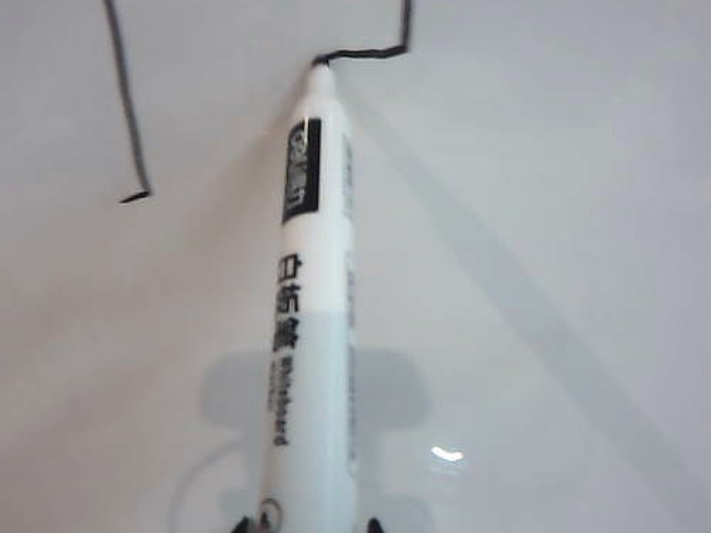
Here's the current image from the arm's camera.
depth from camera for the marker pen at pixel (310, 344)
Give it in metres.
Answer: 0.111 m.
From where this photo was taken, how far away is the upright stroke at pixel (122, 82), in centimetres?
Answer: 18.9 cm.
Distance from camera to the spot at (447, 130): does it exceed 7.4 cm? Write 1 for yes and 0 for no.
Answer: 1
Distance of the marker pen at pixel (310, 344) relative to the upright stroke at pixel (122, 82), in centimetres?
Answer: 11.8 cm.
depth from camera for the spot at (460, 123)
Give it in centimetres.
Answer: 16.5 cm.
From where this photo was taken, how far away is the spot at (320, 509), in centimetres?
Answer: 9.1 cm.
